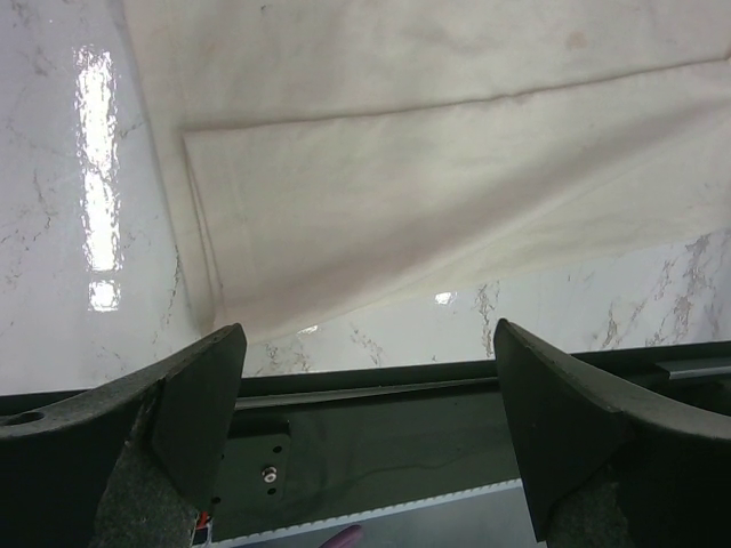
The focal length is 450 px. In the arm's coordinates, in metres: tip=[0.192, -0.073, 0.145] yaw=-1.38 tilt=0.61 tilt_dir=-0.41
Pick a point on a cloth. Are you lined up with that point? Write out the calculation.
Cloth: pixel (278, 263)
Spot straight below the gripper: (284, 225)
Offset right in the picture ≈ -0.007 m
Offset up in the picture ≈ -0.023 m
Picture right, in the arm's axes = (cos(yaw), sin(yaw)) = (cos(-1.38), sin(-1.38)) = (0.190, -0.982)
Picture up, in the arm's axes = (-sin(yaw), cos(yaw)) = (0.982, 0.190)
Move = offset right · picture right + offset up · picture up = -0.007 · (0.190, -0.982) + (-0.023) · (0.982, 0.190) = (-0.024, 0.003) m
New position = tip + move = (0.192, -0.073) + (-0.024, 0.003) = (0.168, -0.070) m
Length of the move = √((-0.024)² + 0.003²) = 0.024 m
Lined up (within 0.02 m)? 0.024 ≥ 0.02, so no
